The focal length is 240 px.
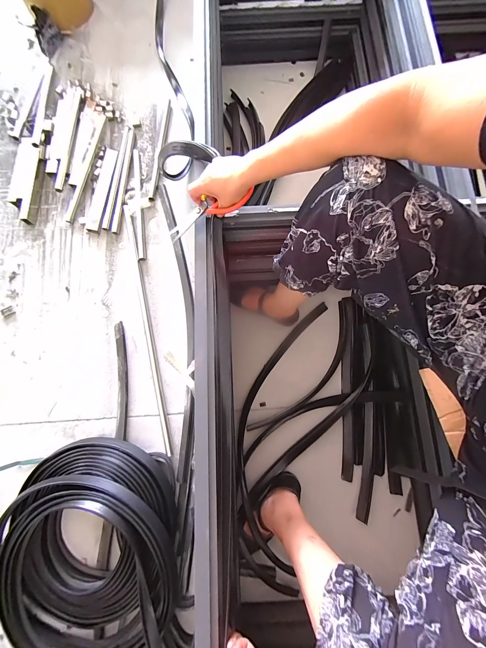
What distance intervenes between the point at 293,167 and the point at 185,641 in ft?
3.586

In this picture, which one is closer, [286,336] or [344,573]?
[344,573]

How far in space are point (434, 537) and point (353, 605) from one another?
157mm

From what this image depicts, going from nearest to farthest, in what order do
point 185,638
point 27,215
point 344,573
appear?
point 344,573 < point 185,638 < point 27,215

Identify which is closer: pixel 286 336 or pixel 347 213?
pixel 347 213

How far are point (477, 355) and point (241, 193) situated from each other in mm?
440

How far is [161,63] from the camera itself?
99.1 centimetres

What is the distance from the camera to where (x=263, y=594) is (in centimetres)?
65.0

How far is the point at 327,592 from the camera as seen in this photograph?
38.2cm

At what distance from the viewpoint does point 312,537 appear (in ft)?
1.584

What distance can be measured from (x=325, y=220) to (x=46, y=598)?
42.91 inches

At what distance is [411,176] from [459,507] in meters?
0.456

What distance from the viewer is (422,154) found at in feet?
0.809

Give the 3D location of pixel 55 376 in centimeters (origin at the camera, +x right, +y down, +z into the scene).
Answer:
(-58.3, 16.5, 74.8)

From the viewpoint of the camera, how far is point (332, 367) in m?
0.751

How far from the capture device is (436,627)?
282 millimetres

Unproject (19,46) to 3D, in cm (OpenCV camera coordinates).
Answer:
(-94.0, -116.5, 101.1)

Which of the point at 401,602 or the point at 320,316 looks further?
the point at 320,316

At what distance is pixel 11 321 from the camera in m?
0.781

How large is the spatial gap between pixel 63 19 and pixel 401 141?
1.596 m

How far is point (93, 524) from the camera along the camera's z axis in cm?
69.7

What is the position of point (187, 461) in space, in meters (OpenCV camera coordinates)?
(-0.160, 0.395, 0.689)

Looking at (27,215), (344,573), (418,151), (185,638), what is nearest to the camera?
(418,151)
